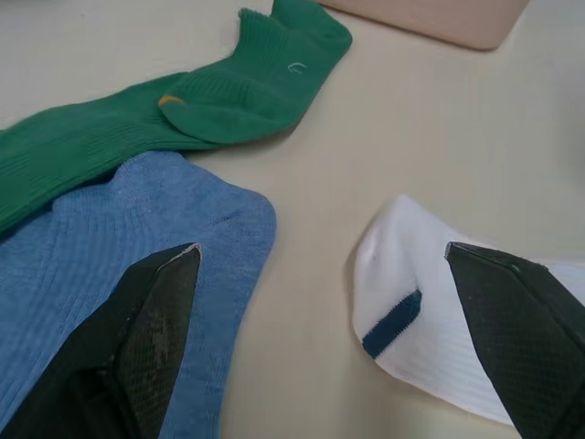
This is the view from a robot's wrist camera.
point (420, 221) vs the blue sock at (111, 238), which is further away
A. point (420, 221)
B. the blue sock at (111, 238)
A

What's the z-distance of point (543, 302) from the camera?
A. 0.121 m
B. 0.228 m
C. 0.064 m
C

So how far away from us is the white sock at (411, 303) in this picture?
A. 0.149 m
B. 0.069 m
A

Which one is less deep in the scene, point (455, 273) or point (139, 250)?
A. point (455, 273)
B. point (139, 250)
A

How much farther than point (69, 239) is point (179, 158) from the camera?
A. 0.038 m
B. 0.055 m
A

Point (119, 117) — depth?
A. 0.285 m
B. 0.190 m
B

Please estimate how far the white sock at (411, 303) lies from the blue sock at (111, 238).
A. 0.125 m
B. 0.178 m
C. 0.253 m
A

